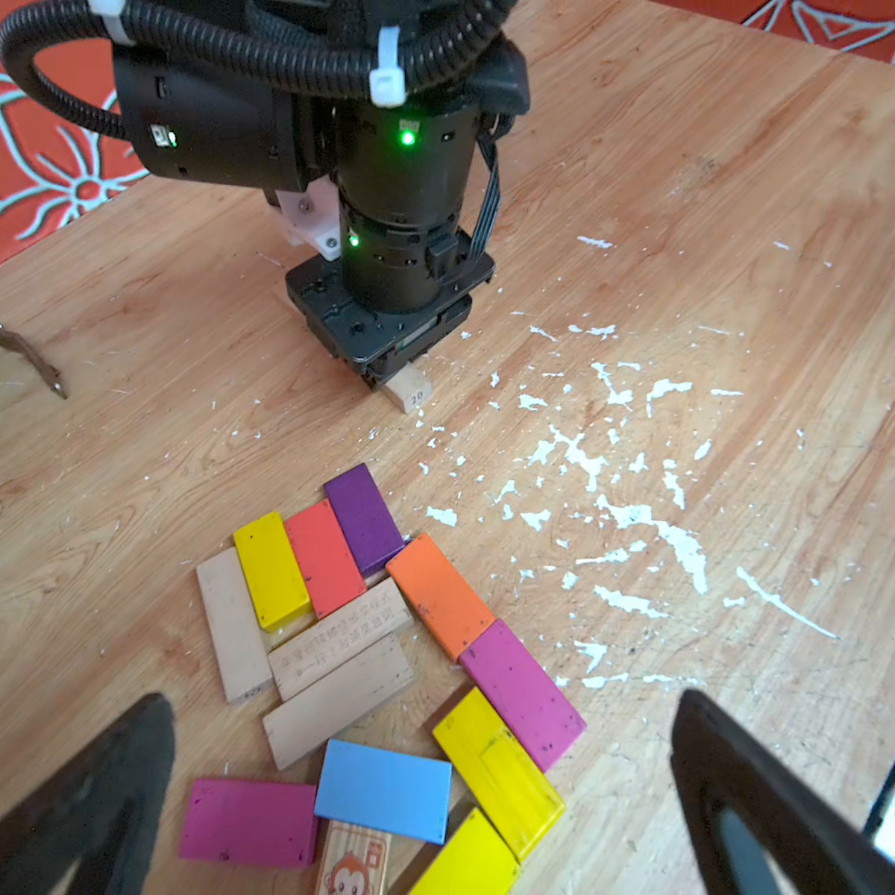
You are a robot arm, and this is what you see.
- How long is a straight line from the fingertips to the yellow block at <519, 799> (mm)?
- 168 mm
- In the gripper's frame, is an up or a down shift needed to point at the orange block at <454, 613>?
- down
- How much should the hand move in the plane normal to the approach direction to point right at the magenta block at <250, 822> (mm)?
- left by 78 mm, down by 165 mm
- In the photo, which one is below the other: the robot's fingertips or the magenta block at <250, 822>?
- the magenta block at <250, 822>
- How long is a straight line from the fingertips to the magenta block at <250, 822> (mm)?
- 195 mm
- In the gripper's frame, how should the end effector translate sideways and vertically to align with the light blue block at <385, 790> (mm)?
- left by 17 mm, down by 152 mm
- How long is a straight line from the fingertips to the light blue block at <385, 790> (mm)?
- 170 mm
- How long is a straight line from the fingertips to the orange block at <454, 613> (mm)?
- 175 mm
